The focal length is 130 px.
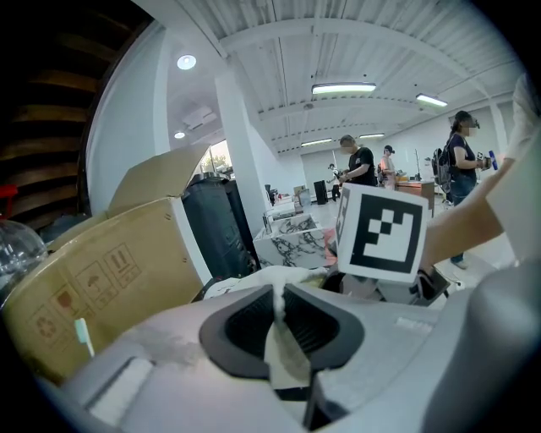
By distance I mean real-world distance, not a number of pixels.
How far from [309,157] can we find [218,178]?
4754 mm

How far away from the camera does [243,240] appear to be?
4.526ft

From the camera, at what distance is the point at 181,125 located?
2923 mm

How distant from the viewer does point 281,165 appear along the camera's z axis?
491.9 centimetres

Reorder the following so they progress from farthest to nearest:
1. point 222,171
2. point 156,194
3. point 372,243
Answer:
point 222,171
point 156,194
point 372,243

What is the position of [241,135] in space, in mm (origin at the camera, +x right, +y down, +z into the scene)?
(-315, -818, 1093)

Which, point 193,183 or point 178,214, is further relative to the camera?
point 193,183

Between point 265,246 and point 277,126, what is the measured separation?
3525mm

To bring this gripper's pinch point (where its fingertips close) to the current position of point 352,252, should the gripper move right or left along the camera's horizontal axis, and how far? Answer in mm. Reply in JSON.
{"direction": "right", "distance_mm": 48}

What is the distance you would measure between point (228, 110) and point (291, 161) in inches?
163.40

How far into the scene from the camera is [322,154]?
461.2cm

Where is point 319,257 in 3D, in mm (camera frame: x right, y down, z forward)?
(291, 244, 771)

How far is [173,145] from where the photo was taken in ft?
11.598

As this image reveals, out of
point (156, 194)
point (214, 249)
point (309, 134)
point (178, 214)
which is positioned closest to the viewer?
point (156, 194)

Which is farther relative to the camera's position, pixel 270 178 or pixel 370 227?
pixel 270 178

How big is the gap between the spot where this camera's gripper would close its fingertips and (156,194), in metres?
0.412

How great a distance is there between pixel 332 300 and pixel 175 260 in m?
0.342

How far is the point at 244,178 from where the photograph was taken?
1.195 meters

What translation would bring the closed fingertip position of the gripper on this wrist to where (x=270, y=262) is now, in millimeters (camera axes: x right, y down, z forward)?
(-26, 237, 717)

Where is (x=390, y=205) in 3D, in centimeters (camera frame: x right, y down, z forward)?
(8.1, -1.0, 6.9)

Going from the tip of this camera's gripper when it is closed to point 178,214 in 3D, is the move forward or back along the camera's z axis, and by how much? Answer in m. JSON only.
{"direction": "forward", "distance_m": 0.407}

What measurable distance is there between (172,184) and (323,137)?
493.1cm

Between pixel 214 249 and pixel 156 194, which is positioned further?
pixel 214 249

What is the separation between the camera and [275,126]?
301.0 centimetres

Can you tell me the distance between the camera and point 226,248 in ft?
2.914

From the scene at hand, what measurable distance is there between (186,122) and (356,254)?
16.049 feet

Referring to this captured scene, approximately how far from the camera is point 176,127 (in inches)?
114.34
